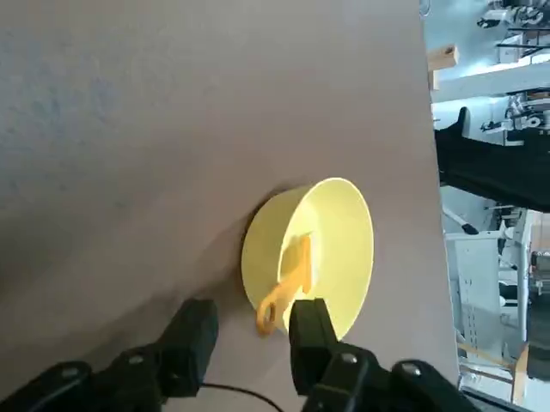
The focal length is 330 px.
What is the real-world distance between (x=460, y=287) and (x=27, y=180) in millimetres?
2680

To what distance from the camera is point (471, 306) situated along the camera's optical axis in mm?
2371

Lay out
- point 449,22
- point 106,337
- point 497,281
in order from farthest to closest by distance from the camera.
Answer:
point 449,22
point 497,281
point 106,337

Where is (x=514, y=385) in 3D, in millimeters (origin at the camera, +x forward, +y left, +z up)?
(1980, -1420, -1060)

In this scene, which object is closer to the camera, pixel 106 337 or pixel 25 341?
pixel 25 341

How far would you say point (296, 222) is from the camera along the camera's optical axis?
0.265 m

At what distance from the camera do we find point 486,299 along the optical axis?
226.1 centimetres

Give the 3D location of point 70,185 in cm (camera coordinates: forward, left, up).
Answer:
(14.6, 9.2, 1.1)

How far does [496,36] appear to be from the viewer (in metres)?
4.319

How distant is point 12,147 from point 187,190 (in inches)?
3.24

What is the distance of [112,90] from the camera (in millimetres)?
157

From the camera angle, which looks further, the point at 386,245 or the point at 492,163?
the point at 492,163

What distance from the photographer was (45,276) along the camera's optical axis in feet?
0.461

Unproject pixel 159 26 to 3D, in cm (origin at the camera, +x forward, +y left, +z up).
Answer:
(17.3, 6.2, 9.7)

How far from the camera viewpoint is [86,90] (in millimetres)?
149

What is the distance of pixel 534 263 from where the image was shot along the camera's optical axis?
194.1 cm

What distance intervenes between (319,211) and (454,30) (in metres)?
3.491

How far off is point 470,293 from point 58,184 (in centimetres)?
269.3

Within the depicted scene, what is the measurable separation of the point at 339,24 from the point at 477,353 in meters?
2.906

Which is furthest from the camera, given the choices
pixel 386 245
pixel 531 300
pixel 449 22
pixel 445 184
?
pixel 449 22

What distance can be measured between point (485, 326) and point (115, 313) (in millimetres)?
2827

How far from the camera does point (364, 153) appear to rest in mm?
350

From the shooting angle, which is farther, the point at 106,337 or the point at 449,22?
the point at 449,22
